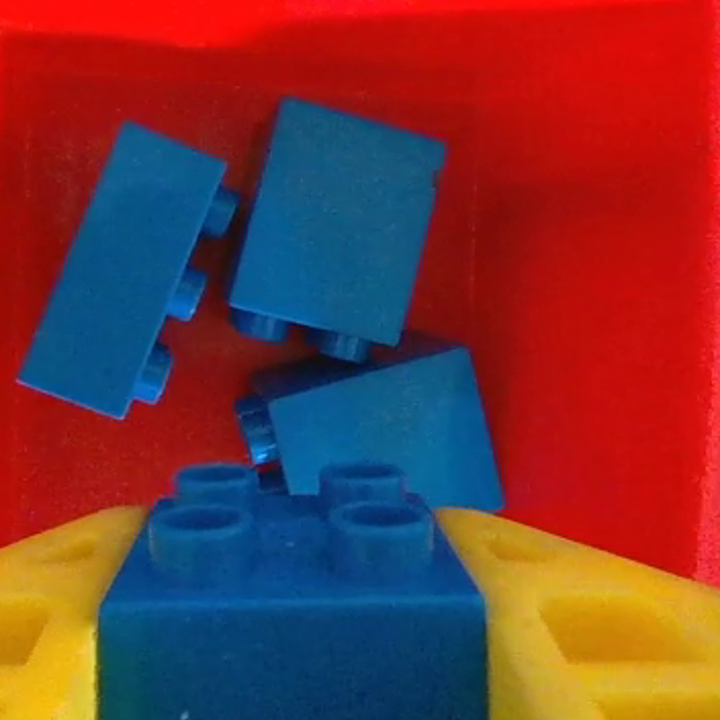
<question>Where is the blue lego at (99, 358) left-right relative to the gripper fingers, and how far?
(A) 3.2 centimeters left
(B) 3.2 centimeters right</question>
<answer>(A)</answer>
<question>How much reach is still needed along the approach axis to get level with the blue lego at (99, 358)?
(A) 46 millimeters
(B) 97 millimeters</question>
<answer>(A)</answer>
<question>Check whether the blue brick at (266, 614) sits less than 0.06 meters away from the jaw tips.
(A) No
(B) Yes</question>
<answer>(B)</answer>
